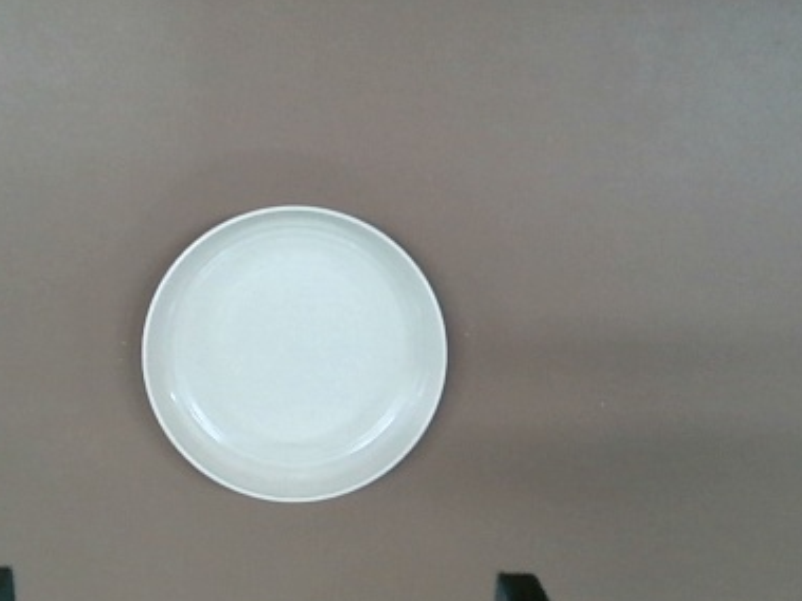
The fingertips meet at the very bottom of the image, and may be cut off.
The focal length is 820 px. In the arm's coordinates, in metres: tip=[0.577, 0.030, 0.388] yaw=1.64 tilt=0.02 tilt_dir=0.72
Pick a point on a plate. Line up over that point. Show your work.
Plate: pixel (294, 344)
Going straight down, the gripper lands at: (286, 307)
Gap right in the picture ≈ 0.004 m
Gap up in the picture ≈ -0.025 m
Picture right, in the arm's axes = (cos(yaw), sin(yaw)) = (cos(1.64), sin(1.64)) = (-0.069, 0.998)
Picture up, in the arm's axes = (-sin(yaw), cos(yaw)) = (-0.998, -0.069)
Move = gap right · picture right + gap up · picture up = 0.004 · (-0.069, 0.998) + (-0.025) · (-0.998, -0.069) = (0.025, 0.006) m
Goal = tip + move = (0.577, 0.030) + (0.025, 0.006) = (0.602, 0.036) m
Length of the move = √(0.025² + 0.006²) = 0.026 m
Lined up to begin with (within 0.02 m)? 0.026 ≥ 0.02, so no
